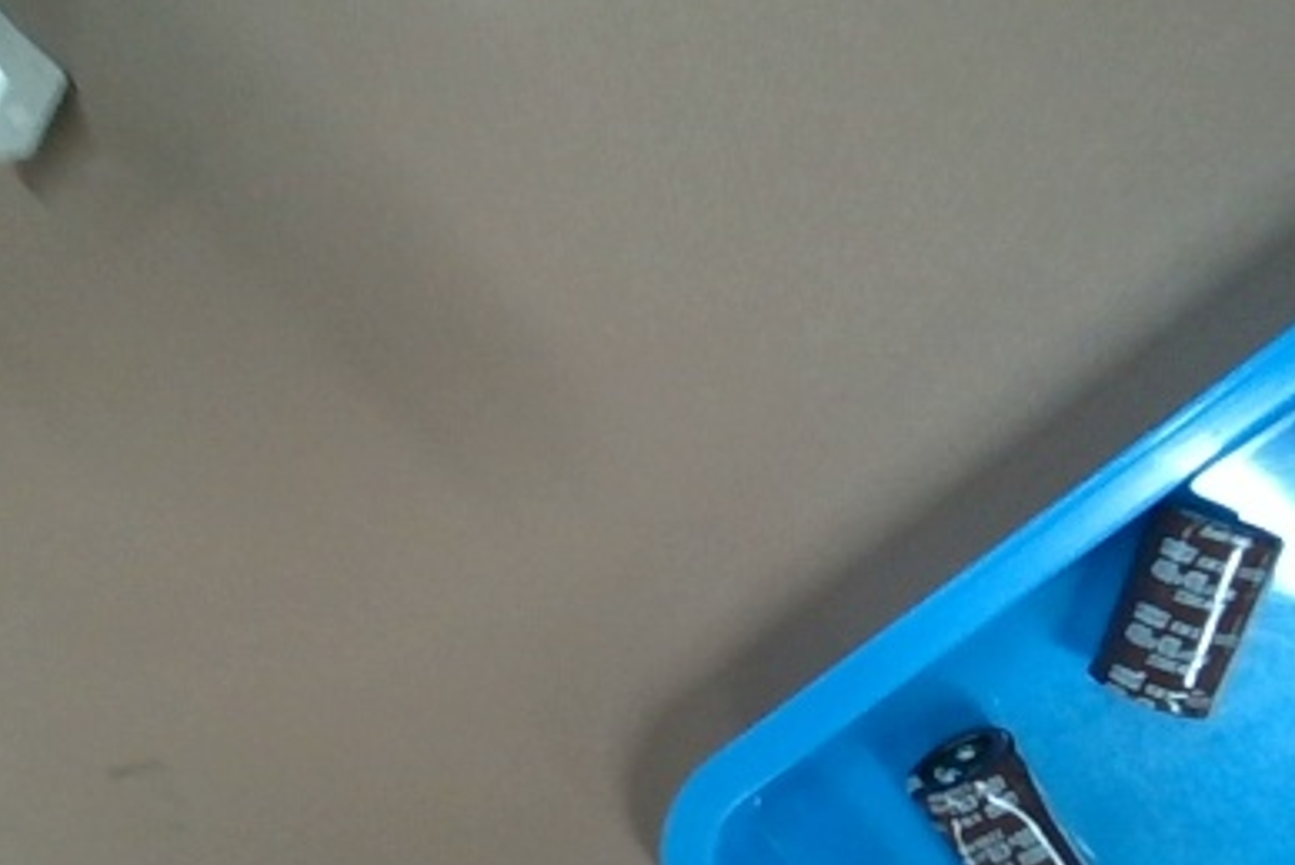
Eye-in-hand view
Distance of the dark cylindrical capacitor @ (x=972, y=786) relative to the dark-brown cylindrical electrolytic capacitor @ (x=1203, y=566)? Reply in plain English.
I'd say 74 mm.
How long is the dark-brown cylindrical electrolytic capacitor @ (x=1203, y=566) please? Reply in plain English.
I'd say 47 mm.
